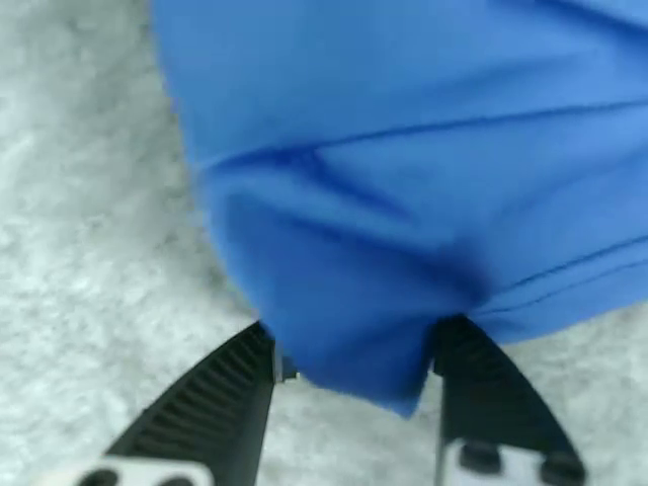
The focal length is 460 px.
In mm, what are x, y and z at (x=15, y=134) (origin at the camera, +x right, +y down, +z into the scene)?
(-69, -25, 103)

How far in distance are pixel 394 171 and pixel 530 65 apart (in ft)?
0.113

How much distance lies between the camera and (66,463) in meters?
0.144

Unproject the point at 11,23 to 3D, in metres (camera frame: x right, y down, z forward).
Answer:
(-0.064, -0.046, 0.094)

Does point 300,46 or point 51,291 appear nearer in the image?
point 300,46

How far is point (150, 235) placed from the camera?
4.47 inches

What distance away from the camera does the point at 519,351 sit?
12.9cm

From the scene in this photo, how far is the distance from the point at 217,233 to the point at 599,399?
0.399 ft

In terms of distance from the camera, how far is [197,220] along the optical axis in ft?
0.368

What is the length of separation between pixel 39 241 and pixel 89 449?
7.0 centimetres

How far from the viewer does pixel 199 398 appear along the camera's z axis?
0.093 m

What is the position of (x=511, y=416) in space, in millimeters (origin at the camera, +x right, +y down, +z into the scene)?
(35, 31, 84)

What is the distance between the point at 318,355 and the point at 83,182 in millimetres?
70

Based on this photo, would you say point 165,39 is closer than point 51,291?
Yes

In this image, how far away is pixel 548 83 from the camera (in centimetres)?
9.6

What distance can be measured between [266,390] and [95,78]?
79 millimetres

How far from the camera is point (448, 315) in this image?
0.115 m

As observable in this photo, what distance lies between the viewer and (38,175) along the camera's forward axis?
107 millimetres

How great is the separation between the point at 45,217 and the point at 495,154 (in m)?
0.107

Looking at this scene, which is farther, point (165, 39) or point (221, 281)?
point (221, 281)

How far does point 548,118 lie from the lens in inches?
3.89
